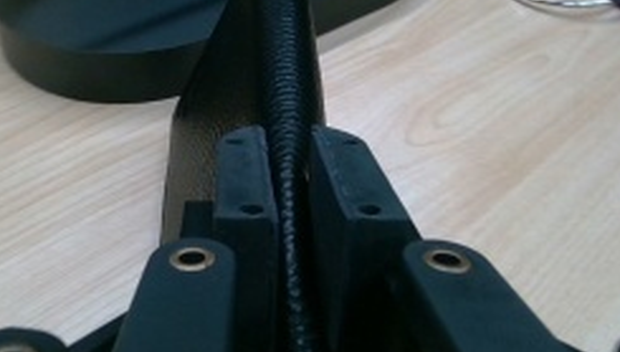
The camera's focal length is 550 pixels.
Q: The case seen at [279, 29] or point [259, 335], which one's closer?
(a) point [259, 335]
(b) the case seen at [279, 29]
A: (a) point [259, 335]
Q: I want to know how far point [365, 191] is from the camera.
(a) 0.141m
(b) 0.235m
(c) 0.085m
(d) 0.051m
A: (c) 0.085m
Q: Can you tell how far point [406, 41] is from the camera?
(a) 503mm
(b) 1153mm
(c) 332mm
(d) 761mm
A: (c) 332mm
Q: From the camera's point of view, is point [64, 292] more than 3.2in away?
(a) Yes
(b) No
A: (a) Yes
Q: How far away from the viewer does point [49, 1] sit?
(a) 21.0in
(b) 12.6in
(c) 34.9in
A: (b) 12.6in
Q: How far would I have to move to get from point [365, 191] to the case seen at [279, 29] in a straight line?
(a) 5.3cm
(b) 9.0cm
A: (b) 9.0cm
